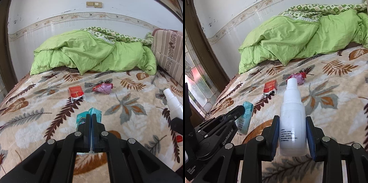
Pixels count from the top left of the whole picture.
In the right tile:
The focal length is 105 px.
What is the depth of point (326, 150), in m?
0.066
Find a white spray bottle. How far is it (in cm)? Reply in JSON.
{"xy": [292, 120], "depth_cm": 10.4}
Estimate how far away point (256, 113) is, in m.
0.354
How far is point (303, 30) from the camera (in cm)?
56.1
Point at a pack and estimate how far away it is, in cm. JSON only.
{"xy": [270, 87], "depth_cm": 42.9}
